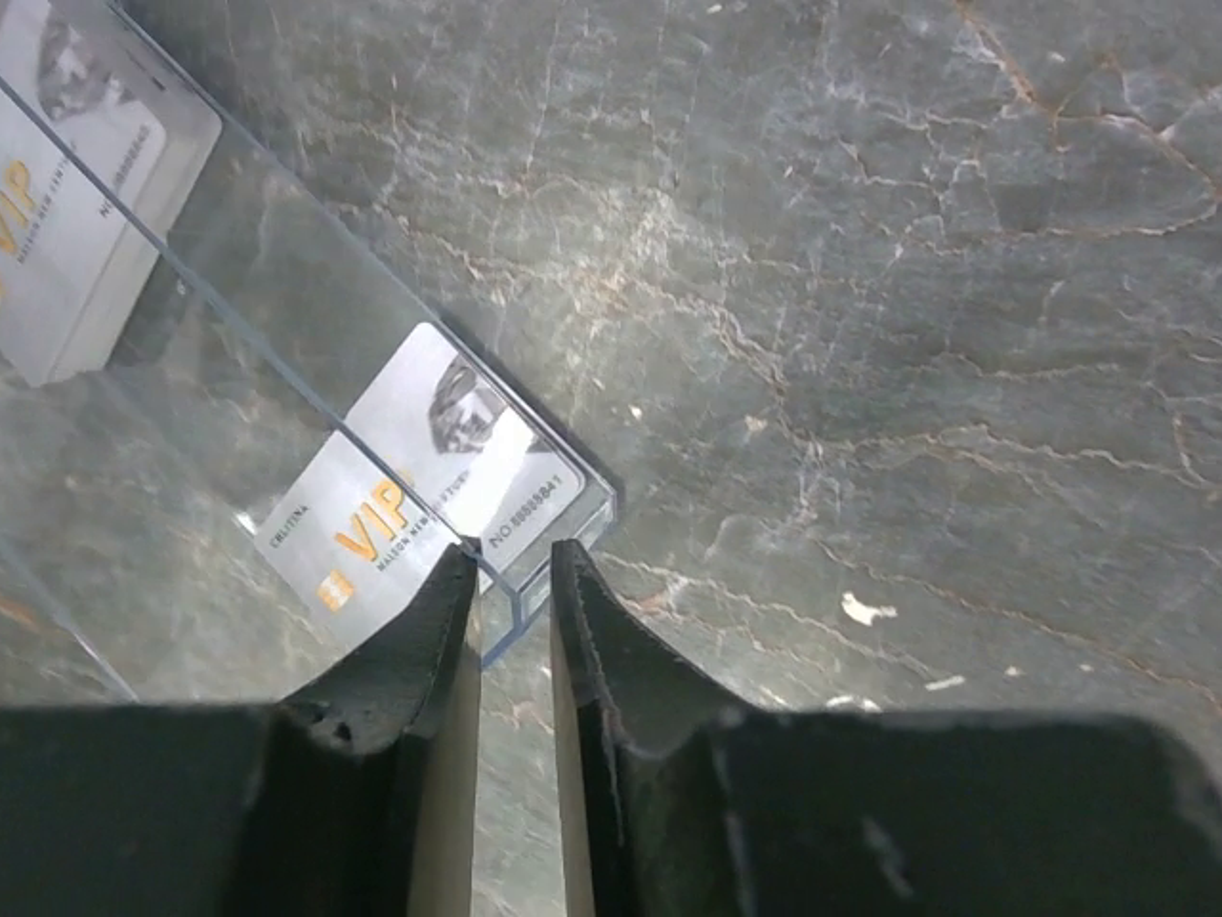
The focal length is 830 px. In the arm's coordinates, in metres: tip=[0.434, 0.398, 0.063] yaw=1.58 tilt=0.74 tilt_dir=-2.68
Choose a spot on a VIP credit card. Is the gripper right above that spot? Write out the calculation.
VIP credit card: pixel (346, 535)
Where the gripper would land: (597, 490)
Error right in the image ~ -0.071 m
Error up in the image ~ -0.021 m
Image right, in the arm's axes = (cos(yaw), sin(yaw)) = (cos(1.58), sin(1.58)) = (-0.009, 1.000)
Image up, in the arm's axes = (-sin(yaw), cos(yaw)) = (-1.000, -0.009)
Move = error right * image right + error up * image up = -0.071 * (-0.009, 1.000) + (-0.021) * (-1.000, -0.009) = (0.022, -0.071) m
New position = tip + move = (0.434, 0.398) + (0.022, -0.071) = (0.456, 0.327) m
Length of the move = sqrt(0.022**2 + (-0.071)**2) = 0.074 m
Lined up (within 0.02 m)? 0.074 >= 0.02, so no
